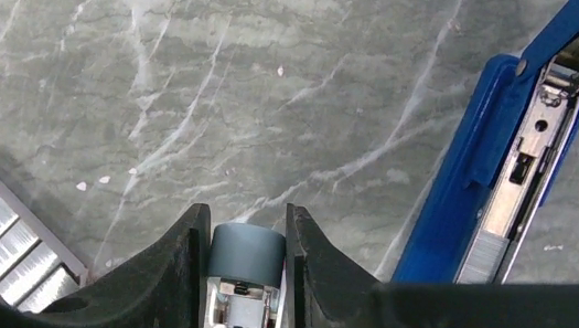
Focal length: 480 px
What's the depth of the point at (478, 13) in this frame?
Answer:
0.181 metres
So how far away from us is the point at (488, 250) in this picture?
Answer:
0.166 metres
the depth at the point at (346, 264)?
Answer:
0.095 metres
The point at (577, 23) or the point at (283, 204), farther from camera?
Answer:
the point at (283, 204)
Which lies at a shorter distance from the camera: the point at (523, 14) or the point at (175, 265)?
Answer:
the point at (175, 265)
